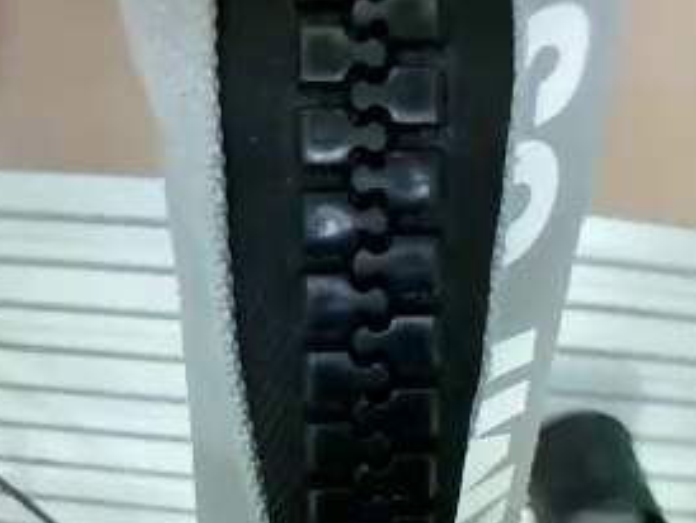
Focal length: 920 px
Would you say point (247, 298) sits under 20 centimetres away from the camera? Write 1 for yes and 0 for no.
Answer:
1
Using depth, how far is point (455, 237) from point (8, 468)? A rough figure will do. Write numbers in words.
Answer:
sixty centimetres
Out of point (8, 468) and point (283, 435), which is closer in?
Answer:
point (283, 435)
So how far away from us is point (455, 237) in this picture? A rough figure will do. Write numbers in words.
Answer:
eight centimetres
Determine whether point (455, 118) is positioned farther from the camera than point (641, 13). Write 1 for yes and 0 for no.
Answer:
0
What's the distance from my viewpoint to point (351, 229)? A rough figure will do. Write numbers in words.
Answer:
eight centimetres
